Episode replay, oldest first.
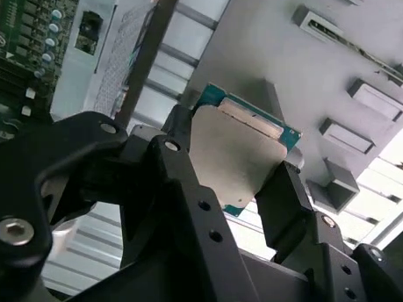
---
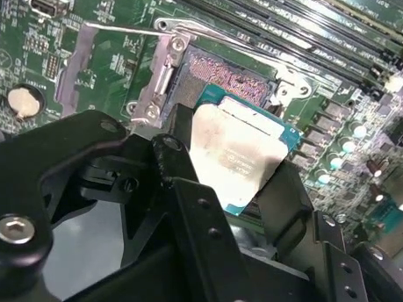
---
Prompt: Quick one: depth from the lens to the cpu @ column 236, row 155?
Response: about 150 millimeters

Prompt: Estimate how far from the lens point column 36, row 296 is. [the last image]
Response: about 63 millimeters

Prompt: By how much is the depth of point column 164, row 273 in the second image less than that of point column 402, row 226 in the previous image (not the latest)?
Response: 354 millimeters

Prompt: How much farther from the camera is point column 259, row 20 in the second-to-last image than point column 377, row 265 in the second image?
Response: 211 millimeters

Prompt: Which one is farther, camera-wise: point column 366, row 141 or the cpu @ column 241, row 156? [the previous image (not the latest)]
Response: point column 366, row 141

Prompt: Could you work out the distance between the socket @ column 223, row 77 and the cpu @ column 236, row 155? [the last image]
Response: about 79 millimeters

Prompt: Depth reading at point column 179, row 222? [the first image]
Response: about 83 millimeters

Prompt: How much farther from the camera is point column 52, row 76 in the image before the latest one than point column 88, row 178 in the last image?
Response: 239 millimeters

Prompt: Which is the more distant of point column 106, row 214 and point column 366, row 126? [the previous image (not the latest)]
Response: point column 106, row 214

